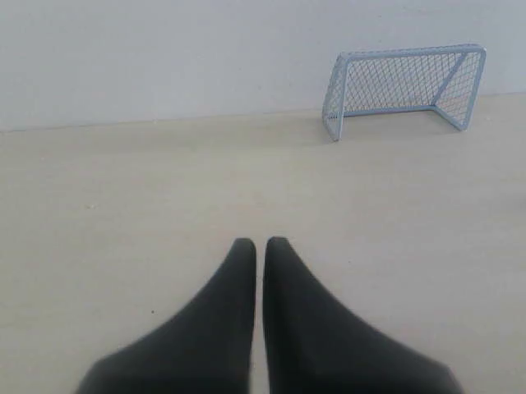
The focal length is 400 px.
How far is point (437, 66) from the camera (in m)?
0.65
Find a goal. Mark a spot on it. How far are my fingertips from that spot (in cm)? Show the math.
Where the fingertips would meet: pixel (267, 286), depth ≈ 12.0 cm
Goal: pixel (404, 89), depth ≈ 66.8 cm
Ahead = object depth - fingertip depth = 66.8 - 12.0 = 54.8 cm
Right of the fingertips ≈ 23.4 cm
Down from the fingertips ≈ -17.9 cm
Total distance = √(ahead² + right² + down²) = √(54.8² + 23.4² + (-17.9)²) = 62.2 cm
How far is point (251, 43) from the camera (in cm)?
64.7
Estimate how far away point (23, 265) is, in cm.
41.0
